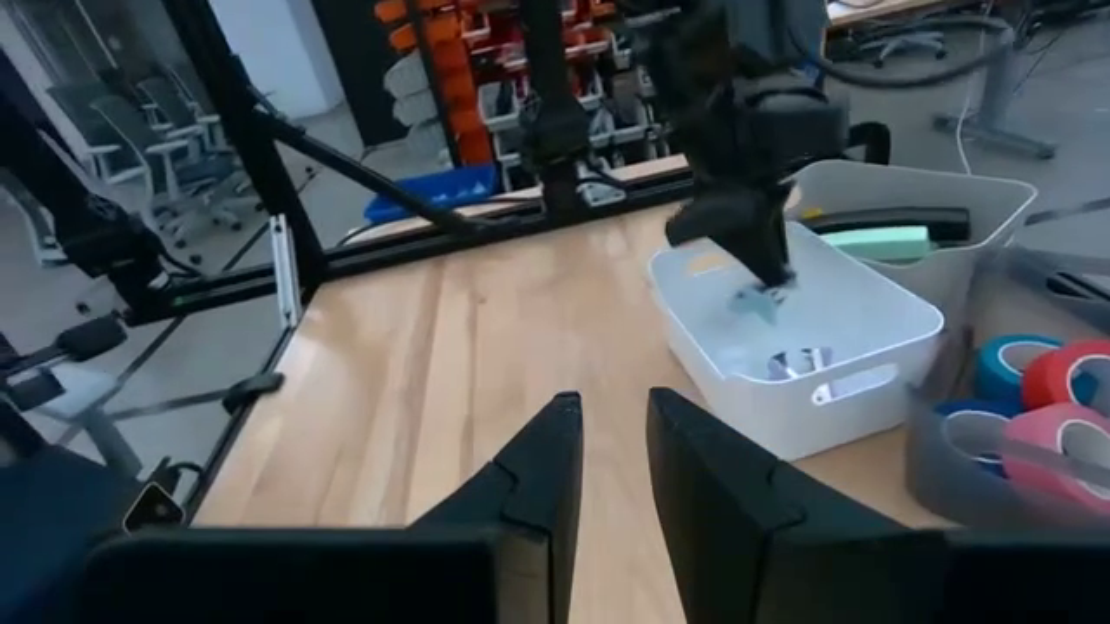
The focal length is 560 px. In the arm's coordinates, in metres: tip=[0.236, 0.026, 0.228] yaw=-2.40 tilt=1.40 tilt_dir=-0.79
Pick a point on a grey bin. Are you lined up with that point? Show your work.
Grey bin: at (946, 458)
Going straight down, the gripper lands: below the image
Gap right in the image ≈ 0.163 m
Gap up in the image ≈ 0.140 m
Image right, in the arm's axes = (cos(yaw), sin(yaw)) = (cos(-2.40), sin(-2.40)) = (-0.737, -0.675)
Image up, in the arm's axes = (-sin(yaw), cos(yaw)) = (0.675, -0.737)
Move = gap right × image right + gap up × image up = 0.163 × (-0.737, -0.675) + 0.140 × (0.675, -0.737) = (-0.026, -0.213) m
New position = tip + move = (0.236, 0.026) + (-0.026, -0.213) = (0.210, -0.187) m
Distance to move = √((-0.026)² + (-0.213)²) = 0.215 m
Lined up (within 0.02 m)? 0.215 ≥ 0.02, so no
